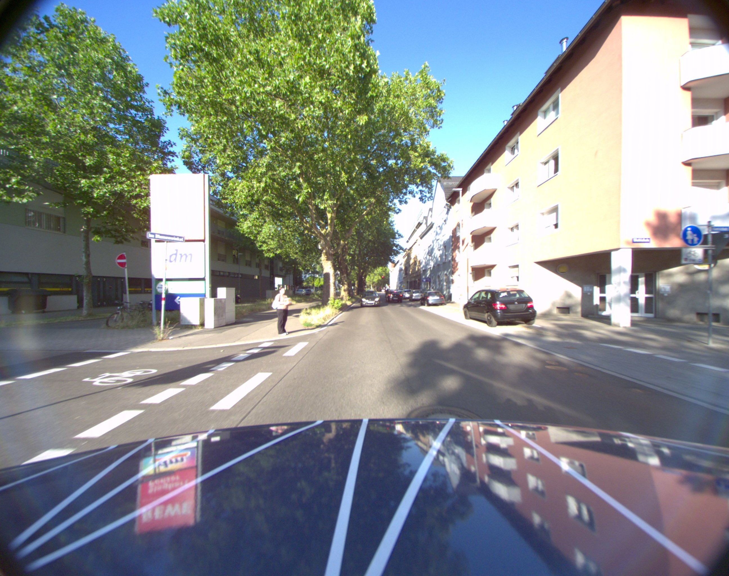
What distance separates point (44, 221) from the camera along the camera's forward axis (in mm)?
16248

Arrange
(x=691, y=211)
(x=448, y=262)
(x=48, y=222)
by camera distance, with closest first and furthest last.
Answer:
(x=691, y=211) → (x=48, y=222) → (x=448, y=262)

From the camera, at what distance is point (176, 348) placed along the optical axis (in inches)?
289

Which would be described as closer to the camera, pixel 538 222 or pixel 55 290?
pixel 538 222

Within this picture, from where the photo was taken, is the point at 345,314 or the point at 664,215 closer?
the point at 664,215

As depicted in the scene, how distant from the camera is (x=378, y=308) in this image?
21.4 metres

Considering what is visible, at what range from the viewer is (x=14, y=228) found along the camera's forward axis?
14.8 meters

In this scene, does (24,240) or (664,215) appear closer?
(664,215)

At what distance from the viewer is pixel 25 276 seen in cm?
1534

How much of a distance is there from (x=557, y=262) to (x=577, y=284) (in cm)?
146

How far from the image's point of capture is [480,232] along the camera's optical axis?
2037 centimetres

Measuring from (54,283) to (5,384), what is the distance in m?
18.6

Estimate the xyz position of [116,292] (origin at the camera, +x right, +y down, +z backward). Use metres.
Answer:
(-20.11, 0.17, -20.62)

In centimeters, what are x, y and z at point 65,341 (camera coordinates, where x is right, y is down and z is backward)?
(-956, 162, -815)

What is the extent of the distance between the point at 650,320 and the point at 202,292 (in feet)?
62.4

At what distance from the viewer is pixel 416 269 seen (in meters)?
55.9

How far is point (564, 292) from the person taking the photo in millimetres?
13437

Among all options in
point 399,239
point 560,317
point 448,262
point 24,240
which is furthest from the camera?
point 399,239

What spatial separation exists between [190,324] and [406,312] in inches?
505

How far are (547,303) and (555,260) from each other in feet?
8.49

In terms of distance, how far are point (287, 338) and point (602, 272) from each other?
48.6 feet

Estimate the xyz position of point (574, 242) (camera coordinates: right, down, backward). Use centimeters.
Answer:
(937, -217, -1153)

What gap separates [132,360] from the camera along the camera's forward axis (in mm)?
6165
